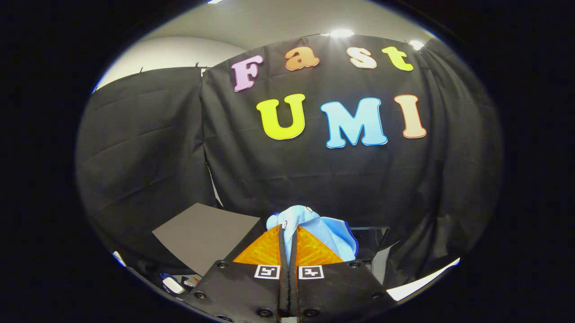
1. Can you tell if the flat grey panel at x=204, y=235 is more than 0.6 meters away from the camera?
no
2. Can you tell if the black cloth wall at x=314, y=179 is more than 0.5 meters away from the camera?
yes
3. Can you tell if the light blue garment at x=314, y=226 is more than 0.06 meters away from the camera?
yes
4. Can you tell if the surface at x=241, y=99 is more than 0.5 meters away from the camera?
yes
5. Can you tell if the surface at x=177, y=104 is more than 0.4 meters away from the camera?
yes
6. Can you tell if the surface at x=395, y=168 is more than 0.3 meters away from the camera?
yes
